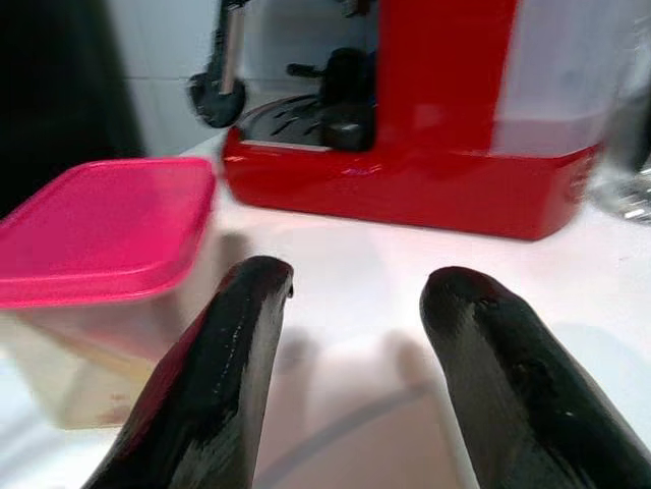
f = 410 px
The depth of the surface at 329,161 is 27 centimeters.
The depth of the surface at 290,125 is 34 centimeters.
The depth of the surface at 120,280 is 11 centimeters.
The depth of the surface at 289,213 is 30 centimeters.
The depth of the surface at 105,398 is 14 centimeters.
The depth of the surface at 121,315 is 13 centimeters.
